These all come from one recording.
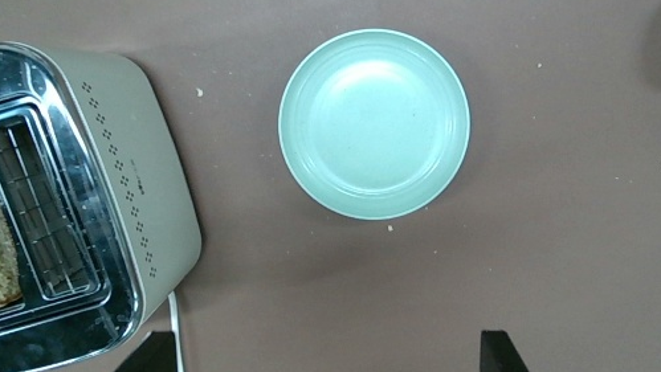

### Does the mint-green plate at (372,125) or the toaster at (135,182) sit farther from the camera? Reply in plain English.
The mint-green plate is further away.

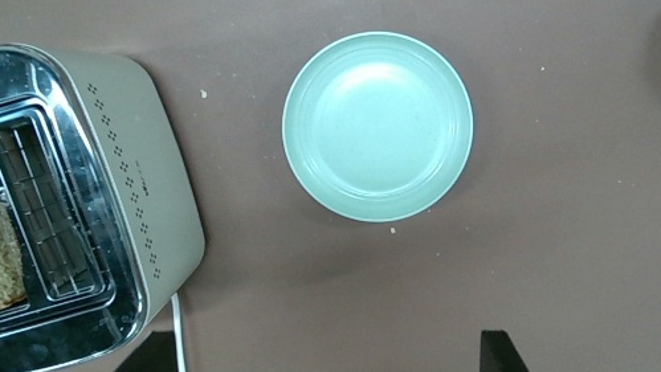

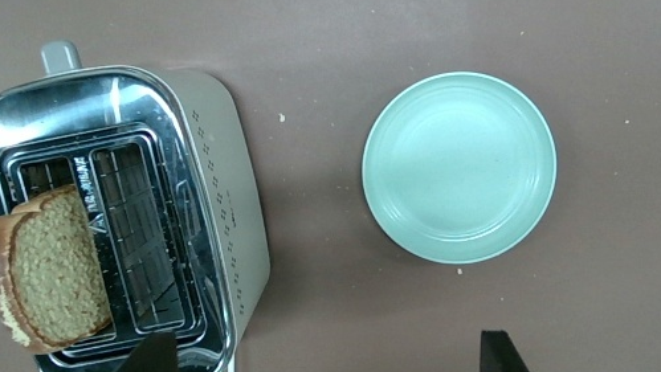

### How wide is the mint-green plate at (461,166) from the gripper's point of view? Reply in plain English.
Approximately 7.9 inches.

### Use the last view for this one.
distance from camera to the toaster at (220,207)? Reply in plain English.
That's 15.6 inches.

